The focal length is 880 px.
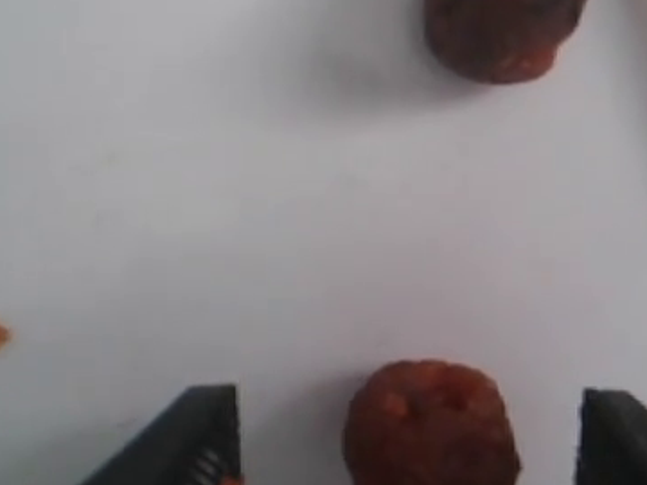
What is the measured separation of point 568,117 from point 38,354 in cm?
8.7

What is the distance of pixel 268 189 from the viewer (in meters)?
0.13

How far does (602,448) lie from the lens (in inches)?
4.09

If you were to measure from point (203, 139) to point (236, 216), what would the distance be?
0.040 ft

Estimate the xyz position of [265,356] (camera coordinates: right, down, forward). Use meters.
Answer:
(-0.009, 0.017, 0.137)

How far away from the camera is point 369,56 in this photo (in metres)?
0.13

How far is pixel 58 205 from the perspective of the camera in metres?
0.13

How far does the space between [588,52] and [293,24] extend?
0.04 meters

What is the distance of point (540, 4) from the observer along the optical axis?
10.7 centimetres

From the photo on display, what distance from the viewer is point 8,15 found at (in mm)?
127

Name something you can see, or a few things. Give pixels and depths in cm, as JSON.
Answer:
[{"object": "flat white rectangular tray", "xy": [53, 44], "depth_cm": 12.8}]

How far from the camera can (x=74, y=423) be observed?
13.9 centimetres

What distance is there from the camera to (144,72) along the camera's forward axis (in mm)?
129

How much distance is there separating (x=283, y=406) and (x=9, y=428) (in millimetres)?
40

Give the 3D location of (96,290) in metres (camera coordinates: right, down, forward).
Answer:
(-0.033, 0.007, 0.135)
